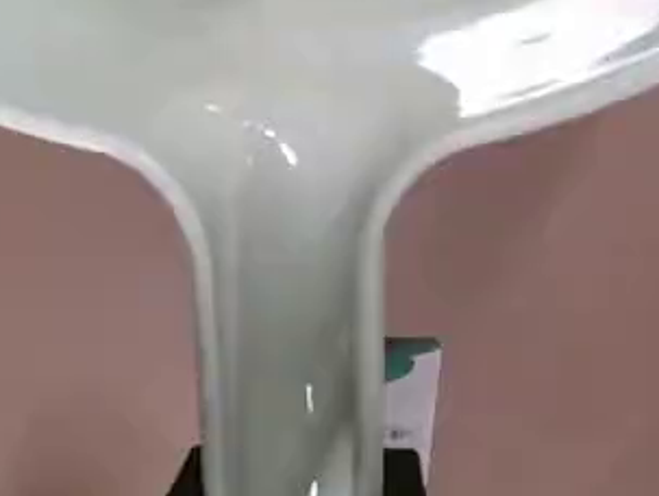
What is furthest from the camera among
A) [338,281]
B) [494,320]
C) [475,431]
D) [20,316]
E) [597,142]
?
[20,316]

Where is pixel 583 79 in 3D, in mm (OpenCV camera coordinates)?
(41, -27, 134)

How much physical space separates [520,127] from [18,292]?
48.1 centimetres

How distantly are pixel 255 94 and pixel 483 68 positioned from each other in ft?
0.133

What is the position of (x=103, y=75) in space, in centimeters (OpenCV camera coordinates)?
(-4.0, -3.1, 14.9)

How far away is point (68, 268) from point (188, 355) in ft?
0.306

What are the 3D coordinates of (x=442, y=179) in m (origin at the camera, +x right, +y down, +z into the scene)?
(0.063, -0.038, 0.465)

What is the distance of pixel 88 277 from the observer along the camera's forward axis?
1.763ft

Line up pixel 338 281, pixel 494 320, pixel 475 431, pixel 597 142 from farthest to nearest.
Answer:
pixel 475 431
pixel 494 320
pixel 597 142
pixel 338 281

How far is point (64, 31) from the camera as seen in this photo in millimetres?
154

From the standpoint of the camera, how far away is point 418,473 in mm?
137

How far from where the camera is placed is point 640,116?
428 millimetres

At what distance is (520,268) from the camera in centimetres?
47.5

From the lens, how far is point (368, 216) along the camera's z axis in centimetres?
13.6

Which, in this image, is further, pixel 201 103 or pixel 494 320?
pixel 494 320

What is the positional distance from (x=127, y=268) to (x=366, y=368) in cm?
41.3

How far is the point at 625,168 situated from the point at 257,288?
34.9 cm

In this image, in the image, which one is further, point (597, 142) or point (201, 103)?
point (597, 142)

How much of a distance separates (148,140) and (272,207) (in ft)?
0.075

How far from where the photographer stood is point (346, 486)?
141mm

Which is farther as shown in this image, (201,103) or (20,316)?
(20,316)

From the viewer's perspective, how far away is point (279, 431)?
140 millimetres

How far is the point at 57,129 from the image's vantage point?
0.134 meters
